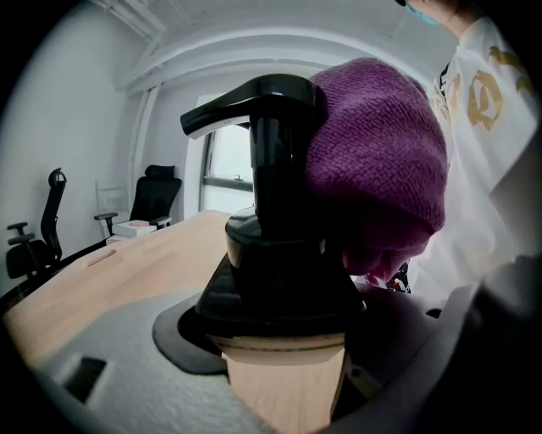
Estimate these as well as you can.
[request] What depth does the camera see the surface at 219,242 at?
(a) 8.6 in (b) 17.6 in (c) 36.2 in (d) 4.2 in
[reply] b
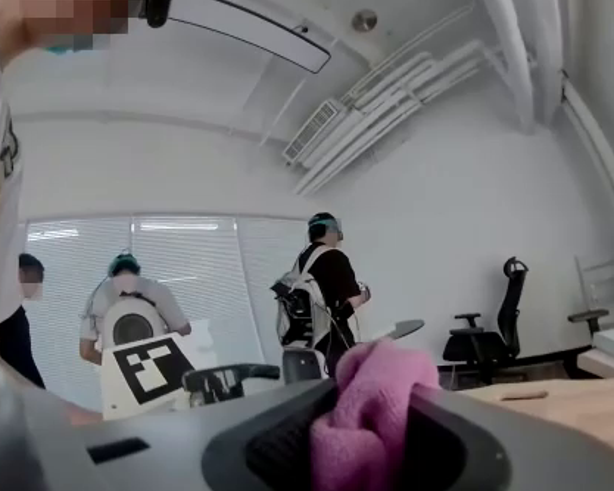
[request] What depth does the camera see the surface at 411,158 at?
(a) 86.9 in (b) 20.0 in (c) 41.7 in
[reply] a
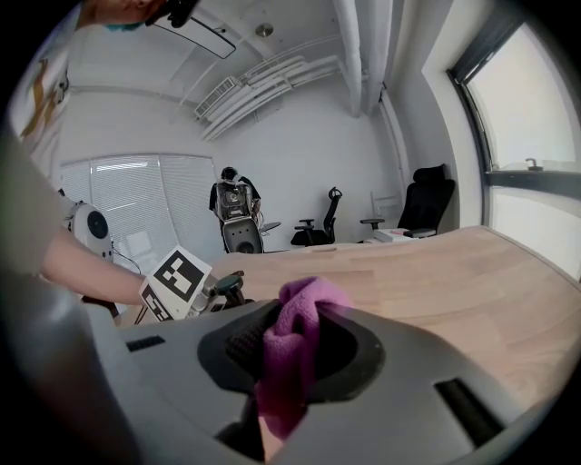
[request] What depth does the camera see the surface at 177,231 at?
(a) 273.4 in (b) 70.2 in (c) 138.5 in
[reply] b
